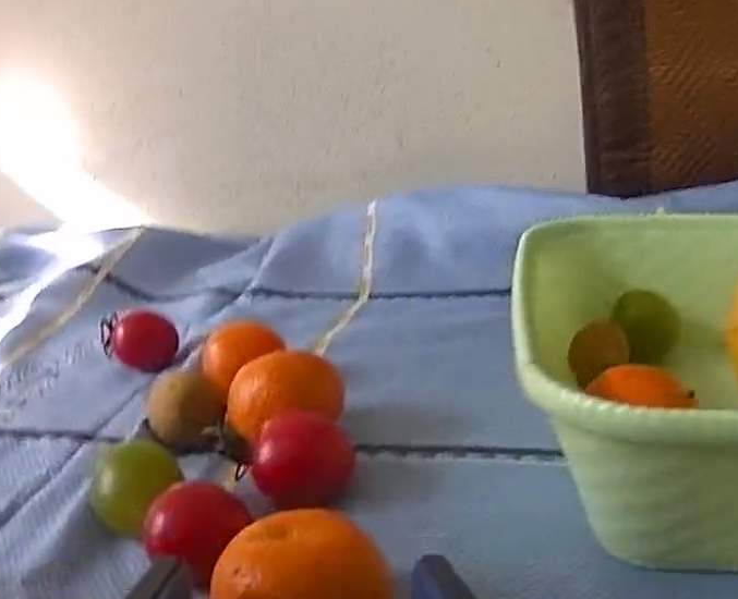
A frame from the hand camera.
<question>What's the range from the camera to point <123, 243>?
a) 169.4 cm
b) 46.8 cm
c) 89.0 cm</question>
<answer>b) 46.8 cm</answer>
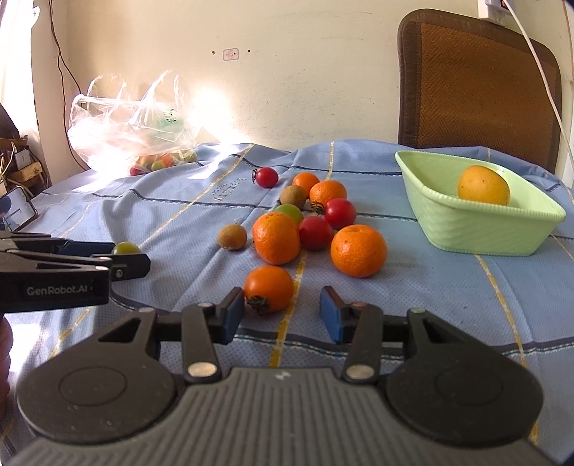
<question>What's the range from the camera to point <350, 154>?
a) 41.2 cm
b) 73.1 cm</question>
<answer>a) 41.2 cm</answer>
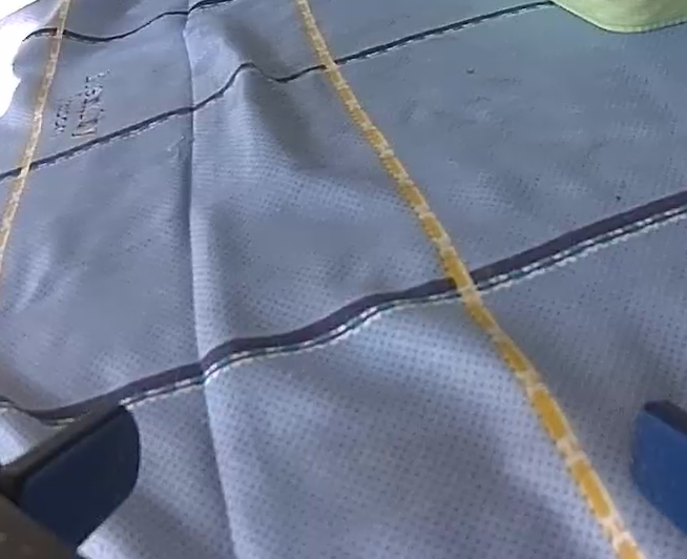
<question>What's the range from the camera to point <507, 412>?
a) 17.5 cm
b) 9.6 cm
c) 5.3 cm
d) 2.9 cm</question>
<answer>a) 17.5 cm</answer>
